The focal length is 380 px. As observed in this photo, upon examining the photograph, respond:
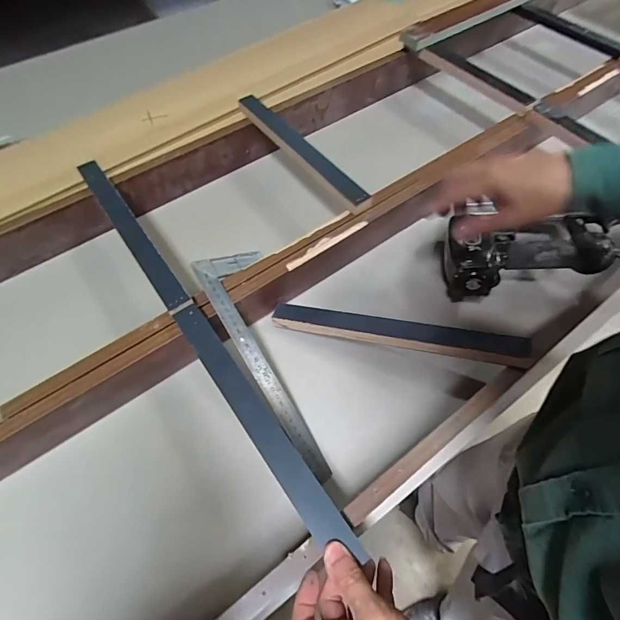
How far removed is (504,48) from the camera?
0.852m

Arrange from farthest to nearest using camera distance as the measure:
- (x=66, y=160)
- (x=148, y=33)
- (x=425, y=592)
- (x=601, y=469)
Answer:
(x=425, y=592) → (x=148, y=33) → (x=66, y=160) → (x=601, y=469)

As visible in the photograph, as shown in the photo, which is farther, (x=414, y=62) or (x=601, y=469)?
(x=414, y=62)

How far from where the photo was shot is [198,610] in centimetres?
38.5

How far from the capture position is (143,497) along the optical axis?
1.472 feet

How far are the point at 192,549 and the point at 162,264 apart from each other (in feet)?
1.080

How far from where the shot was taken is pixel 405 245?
60.8cm

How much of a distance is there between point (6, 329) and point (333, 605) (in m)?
0.592

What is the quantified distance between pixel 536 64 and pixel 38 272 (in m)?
1.057

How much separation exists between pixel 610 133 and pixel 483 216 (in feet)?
1.936

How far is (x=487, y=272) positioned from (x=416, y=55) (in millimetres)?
514

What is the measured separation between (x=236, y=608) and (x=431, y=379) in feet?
1.075

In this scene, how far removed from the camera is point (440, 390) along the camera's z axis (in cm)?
49.6

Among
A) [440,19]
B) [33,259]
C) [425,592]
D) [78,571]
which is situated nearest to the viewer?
[78,571]

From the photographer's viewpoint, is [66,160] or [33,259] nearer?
[33,259]

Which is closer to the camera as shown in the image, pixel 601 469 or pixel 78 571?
pixel 601 469

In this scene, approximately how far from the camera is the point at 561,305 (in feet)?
1.772

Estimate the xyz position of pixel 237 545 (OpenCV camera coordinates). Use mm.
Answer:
(-79, 256, 415)

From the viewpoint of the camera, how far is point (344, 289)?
1.878ft

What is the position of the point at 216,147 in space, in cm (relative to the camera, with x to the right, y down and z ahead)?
(-15.7, -27.1, 63.8)

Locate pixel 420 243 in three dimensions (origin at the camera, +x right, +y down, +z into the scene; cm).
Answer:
(17.6, -10.6, 60.9)

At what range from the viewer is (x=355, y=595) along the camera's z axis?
291 mm

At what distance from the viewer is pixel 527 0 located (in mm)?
794
